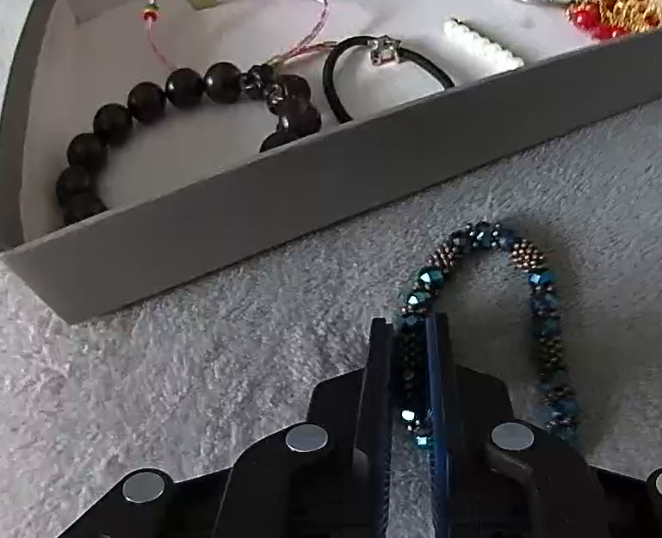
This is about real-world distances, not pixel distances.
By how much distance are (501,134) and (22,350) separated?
153 mm

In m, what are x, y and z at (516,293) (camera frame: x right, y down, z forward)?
(0.046, 0.007, 0.129)

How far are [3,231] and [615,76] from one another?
176 millimetres

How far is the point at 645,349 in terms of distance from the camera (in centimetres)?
11.5

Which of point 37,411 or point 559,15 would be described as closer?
point 37,411

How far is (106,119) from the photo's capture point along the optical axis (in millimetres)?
166

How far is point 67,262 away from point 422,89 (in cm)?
12.5

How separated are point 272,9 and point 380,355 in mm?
172

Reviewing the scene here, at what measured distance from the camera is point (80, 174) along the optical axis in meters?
0.154

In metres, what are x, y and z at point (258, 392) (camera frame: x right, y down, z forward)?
(-0.018, 0.030, 0.124)

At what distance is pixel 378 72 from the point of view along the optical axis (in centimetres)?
17.9

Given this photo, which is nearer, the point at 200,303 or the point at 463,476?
the point at 463,476

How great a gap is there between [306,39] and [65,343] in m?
0.134

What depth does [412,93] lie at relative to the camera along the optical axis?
0.171 metres

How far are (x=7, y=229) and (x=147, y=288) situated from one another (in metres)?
0.041

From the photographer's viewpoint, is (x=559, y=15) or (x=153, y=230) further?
(x=559, y=15)

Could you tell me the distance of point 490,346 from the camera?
0.122 metres

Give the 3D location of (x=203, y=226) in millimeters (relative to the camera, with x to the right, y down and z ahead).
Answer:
(-30, -9, 124)

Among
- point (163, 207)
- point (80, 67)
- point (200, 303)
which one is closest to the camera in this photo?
point (163, 207)

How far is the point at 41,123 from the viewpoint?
0.529 ft

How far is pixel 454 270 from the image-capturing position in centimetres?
13.5

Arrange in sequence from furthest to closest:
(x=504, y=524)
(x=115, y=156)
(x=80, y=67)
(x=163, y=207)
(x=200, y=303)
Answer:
(x=80, y=67) → (x=115, y=156) → (x=200, y=303) → (x=163, y=207) → (x=504, y=524)

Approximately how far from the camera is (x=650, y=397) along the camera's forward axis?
10.8 cm
